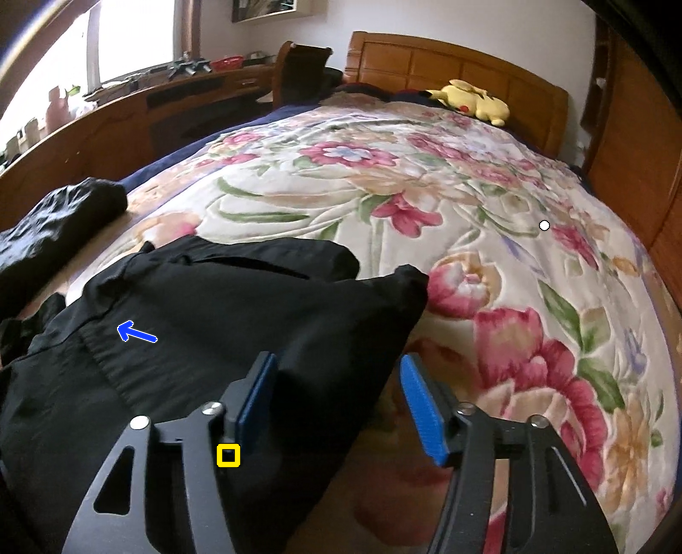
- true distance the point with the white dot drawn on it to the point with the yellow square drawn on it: 53.6 cm
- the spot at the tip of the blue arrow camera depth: 16.0 cm
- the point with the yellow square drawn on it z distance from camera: 6.1 cm
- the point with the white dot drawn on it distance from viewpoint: 37.4 cm
